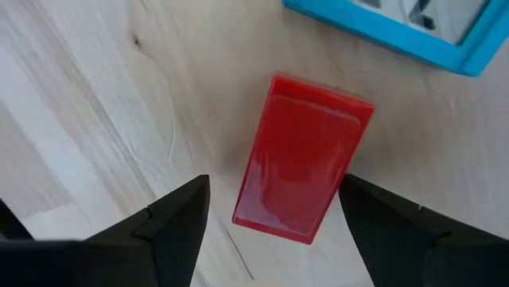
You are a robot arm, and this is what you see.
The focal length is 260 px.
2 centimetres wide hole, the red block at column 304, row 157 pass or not No
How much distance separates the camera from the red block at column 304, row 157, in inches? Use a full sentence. From the viewpoint of this photo, the red block at column 304, row 157 is 3.5 inches away.
